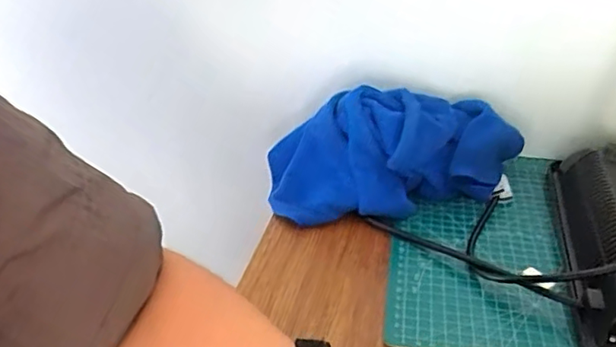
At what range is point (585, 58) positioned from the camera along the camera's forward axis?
0.451 meters

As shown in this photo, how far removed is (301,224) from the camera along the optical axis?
1.698ft

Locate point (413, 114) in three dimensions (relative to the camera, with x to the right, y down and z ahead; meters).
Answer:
(0.095, -0.053, 0.522)

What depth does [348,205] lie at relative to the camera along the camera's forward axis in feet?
1.694

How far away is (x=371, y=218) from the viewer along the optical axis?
51.1cm

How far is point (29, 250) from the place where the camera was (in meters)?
0.265

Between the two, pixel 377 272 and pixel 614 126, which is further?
pixel 614 126

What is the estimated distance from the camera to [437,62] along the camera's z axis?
0.526 m

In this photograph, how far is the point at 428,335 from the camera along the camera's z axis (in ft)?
1.309

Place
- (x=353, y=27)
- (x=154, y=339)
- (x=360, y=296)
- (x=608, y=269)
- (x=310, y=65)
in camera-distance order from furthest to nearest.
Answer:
(x=310, y=65), (x=353, y=27), (x=360, y=296), (x=608, y=269), (x=154, y=339)

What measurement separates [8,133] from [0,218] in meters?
0.041

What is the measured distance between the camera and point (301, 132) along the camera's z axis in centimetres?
55.0

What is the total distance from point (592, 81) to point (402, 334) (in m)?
0.280

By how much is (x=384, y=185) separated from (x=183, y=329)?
0.244m

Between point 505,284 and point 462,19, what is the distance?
0.674 ft

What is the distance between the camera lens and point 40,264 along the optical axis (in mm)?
267

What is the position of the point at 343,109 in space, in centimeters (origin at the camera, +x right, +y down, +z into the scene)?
(3.2, -5.6, 51.7)

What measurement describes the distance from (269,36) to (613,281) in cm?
38.0

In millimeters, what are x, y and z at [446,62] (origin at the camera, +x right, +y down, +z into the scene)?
(124, -98, 518)

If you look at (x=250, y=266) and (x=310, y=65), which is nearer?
(x=250, y=266)

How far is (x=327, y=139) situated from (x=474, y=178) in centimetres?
13.9

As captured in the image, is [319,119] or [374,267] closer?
[374,267]

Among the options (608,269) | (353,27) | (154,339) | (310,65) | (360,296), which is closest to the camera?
(154,339)
